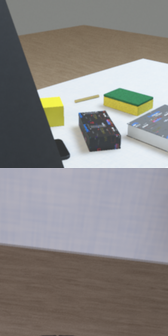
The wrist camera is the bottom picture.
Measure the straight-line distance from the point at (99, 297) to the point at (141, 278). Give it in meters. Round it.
about 0.21 m
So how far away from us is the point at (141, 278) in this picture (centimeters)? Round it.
about 97 cm
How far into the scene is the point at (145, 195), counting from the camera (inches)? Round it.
about 6 in
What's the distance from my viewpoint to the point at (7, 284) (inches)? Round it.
about 37 in
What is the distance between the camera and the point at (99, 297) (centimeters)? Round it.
about 98 cm
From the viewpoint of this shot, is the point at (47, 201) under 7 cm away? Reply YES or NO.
NO
